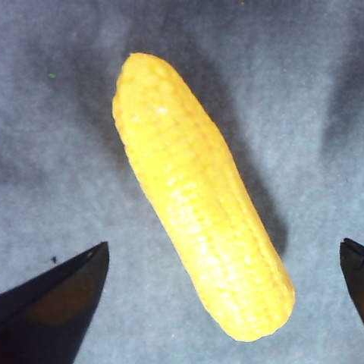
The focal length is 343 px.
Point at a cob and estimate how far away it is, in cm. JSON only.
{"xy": [200, 227], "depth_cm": 13.5}
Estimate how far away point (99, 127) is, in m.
0.154
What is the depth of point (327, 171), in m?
0.175
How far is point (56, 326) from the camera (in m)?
0.097
